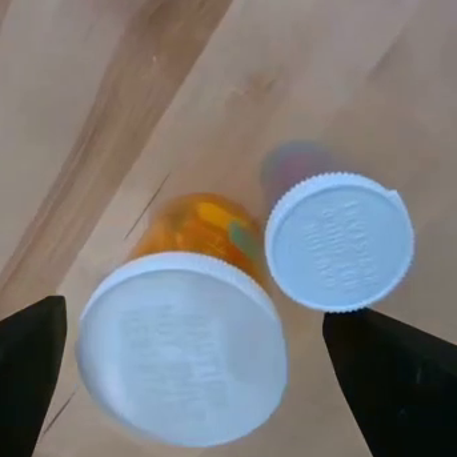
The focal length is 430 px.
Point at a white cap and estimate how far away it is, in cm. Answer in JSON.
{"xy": [183, 349], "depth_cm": 9.5}
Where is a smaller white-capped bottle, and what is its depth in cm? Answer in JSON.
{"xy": [339, 243], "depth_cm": 7.5}
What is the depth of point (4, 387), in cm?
7.3
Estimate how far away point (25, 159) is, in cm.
14.4
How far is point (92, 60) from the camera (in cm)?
13.0
